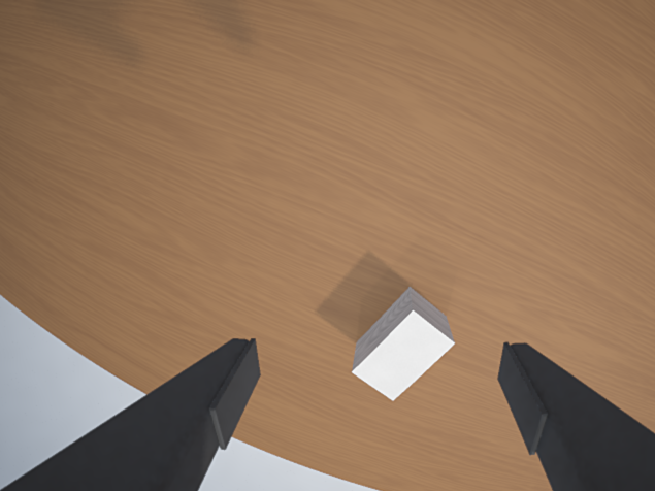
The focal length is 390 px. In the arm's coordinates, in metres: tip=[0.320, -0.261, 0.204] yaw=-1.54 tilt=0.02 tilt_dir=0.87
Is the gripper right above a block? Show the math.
Block: pixel (402, 345)
Going straight down, the gripper lands at: (384, 229)
Gap right in the picture ≈ 0.011 m
Gap up in the picture ≈ -0.056 m
Picture right, in the arm's axes = (cos(yaw), sin(yaw)) = (cos(-1.54), sin(-1.54)) = (0.031, -1.000)
Picture up, in the arm's axes = (-sin(yaw), cos(yaw)) = (1.000, 0.031)
Move = gap right * picture right + gap up * picture up = 0.011 * (0.031, -1.000) + (-0.056) * (1.000, 0.031) = (-0.056, -0.013) m
Target = tip + move = (0.320, -0.261) + (-0.056, -0.013) = (0.264, -0.274) m
Length of the move = sqrt((-0.056)^2 + (-0.013)^2) = 0.057 m
Lined up (within 0.02 m)? 0.057 >= 0.02, so no
